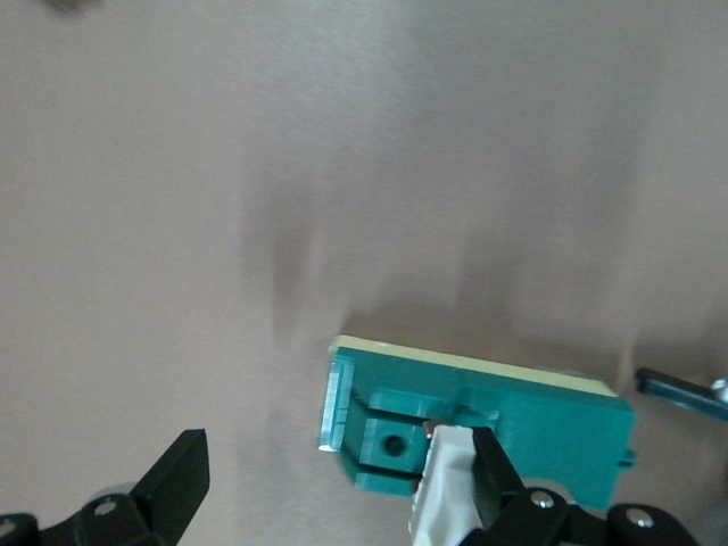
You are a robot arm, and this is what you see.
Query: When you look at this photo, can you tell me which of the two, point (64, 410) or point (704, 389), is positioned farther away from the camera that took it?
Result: point (64, 410)
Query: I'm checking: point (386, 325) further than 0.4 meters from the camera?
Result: no
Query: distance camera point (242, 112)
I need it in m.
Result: 0.186
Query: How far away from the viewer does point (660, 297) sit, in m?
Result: 0.187
